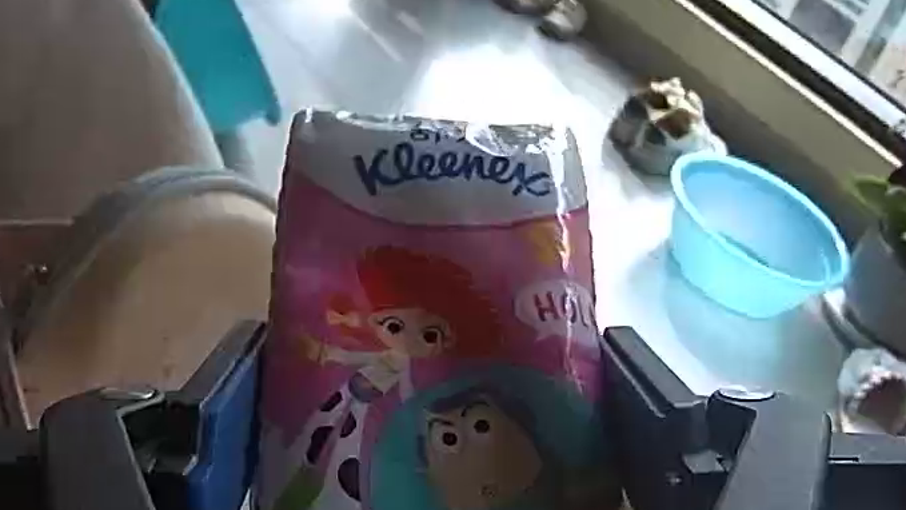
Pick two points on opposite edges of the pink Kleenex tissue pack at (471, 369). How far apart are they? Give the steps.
Actual size ≈ 4.2 cm
Opposite edges: (262, 362), (602, 374)
Size in the image = sqrt((602 - 262)^2 + (374 - 362)^2) = 340 px
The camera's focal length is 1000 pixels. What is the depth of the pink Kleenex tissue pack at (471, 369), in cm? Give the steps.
Depth = focal length * actual size / size in the image = 1000 * 4.2 / 340 = 12.4 cm
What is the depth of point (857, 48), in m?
2.06
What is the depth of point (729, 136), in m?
2.06
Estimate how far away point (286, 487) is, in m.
0.11
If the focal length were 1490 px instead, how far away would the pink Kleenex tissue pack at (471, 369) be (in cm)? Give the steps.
Depth = focal length * actual size / size in the image = 1490 * 4.2 / 340 = 18.4 cm
